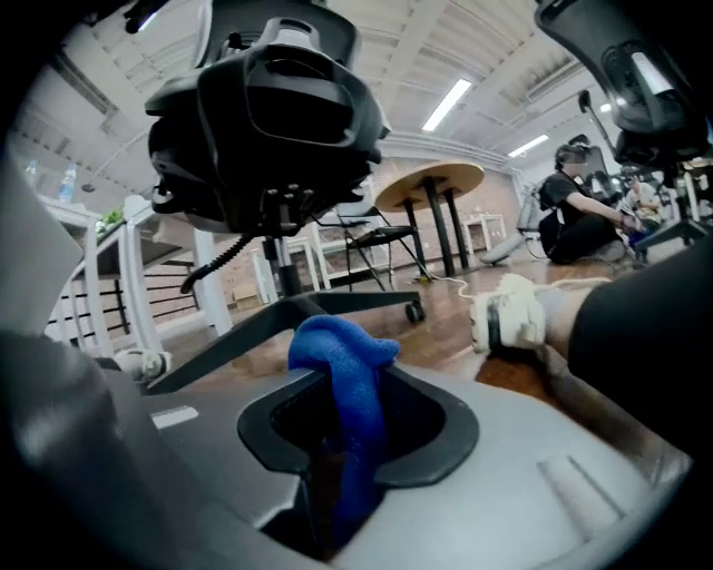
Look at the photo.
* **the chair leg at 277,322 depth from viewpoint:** 12.8 inches.
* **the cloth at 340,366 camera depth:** 3.4 inches.
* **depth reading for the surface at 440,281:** 42.5 inches.
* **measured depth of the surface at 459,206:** 128.3 inches.
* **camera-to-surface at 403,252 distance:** 126.5 inches.
